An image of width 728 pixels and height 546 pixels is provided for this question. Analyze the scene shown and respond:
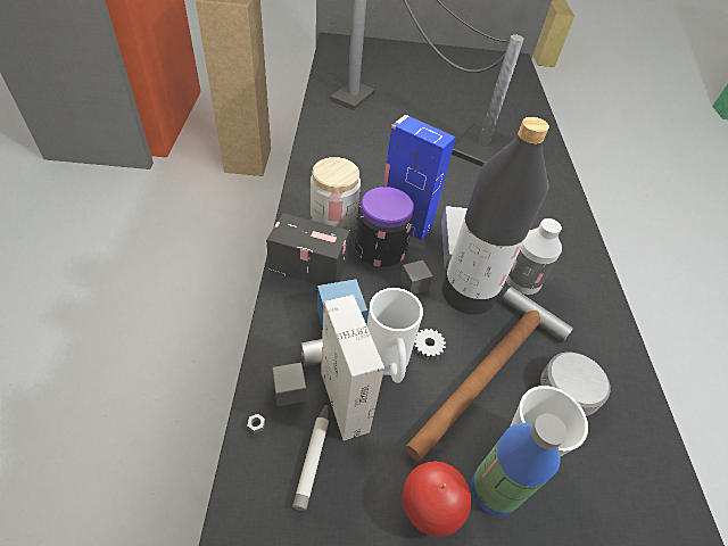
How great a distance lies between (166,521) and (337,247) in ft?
2.709

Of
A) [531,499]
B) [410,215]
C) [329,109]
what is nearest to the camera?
[531,499]

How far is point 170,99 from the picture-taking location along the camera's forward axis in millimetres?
1934

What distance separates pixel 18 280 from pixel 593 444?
5.388ft

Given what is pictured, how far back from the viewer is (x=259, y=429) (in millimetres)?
606

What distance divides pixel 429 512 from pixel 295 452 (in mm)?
180

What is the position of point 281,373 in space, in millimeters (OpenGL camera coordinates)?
(-106, -130, -624)

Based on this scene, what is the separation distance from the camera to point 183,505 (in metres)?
1.133

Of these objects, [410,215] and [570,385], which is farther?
[410,215]

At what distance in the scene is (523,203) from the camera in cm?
58.7

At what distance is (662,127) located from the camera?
2.444 m

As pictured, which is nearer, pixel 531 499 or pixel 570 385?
pixel 531 499

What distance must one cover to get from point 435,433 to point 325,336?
185 mm

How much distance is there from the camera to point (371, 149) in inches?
40.33

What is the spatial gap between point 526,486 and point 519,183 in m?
0.334

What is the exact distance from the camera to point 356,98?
1125 millimetres

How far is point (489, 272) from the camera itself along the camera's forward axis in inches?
26.91

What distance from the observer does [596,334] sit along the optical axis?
0.755 m

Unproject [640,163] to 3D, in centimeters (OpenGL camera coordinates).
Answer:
(126.9, 50.3, -222.2)

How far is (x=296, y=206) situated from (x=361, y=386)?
46.5 cm

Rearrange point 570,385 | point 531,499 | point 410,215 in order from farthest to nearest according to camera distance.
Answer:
1. point 410,215
2. point 570,385
3. point 531,499

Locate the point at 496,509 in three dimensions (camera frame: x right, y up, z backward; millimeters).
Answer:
(151, -269, -554)

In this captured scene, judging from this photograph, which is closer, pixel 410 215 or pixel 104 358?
pixel 410 215
